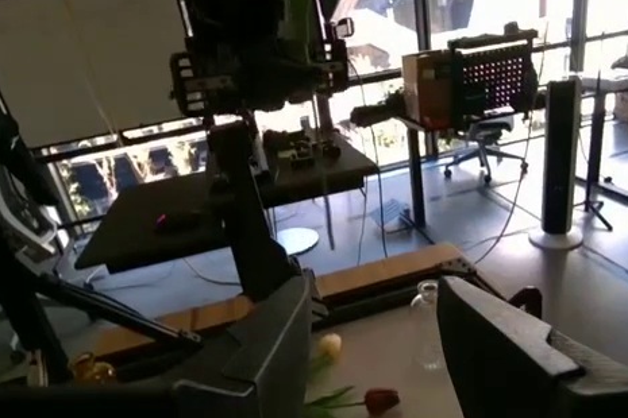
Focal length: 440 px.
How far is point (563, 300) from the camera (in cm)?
208.7
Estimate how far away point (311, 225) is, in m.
3.21
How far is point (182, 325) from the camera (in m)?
0.84
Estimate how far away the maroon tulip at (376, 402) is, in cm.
57.4
